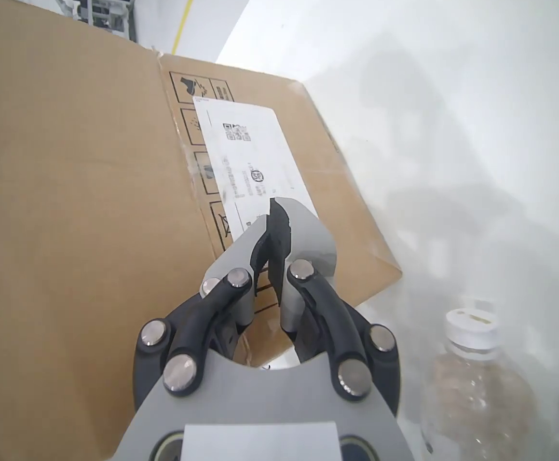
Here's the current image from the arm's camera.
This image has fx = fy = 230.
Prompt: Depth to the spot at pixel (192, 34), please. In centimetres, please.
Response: 187.1 centimetres

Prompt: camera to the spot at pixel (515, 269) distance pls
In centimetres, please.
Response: 14.0 centimetres

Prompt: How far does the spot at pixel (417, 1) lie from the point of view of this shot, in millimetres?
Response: 145 millimetres

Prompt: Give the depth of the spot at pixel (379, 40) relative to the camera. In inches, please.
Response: 6.8 inches

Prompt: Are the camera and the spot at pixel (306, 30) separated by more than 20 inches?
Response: no

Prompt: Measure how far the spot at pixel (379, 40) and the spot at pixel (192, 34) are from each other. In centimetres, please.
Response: 248.9 centimetres

